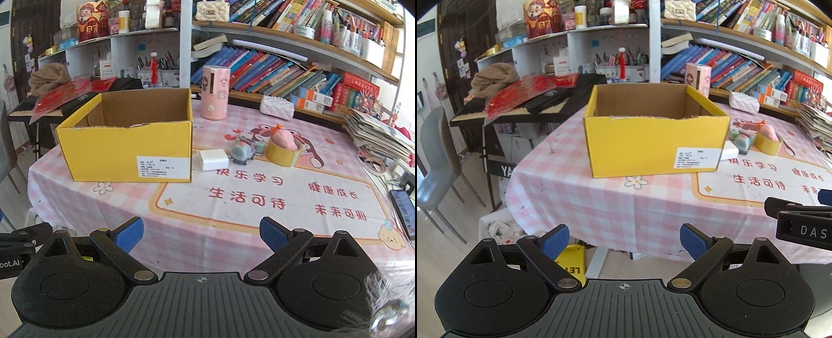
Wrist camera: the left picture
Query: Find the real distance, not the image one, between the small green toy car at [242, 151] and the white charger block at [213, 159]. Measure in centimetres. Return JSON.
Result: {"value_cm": 6.6}
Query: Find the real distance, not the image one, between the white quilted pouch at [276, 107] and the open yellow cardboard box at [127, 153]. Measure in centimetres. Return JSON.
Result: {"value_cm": 53.1}
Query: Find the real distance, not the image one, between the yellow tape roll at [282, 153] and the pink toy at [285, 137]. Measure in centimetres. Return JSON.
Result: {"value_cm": 3.6}
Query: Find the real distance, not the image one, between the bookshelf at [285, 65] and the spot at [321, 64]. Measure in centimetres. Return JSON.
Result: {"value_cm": 18.7}
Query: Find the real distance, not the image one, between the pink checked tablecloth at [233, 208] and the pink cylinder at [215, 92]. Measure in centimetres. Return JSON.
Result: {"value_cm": 36.0}
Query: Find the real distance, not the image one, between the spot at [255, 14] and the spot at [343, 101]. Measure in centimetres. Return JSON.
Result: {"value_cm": 53.6}
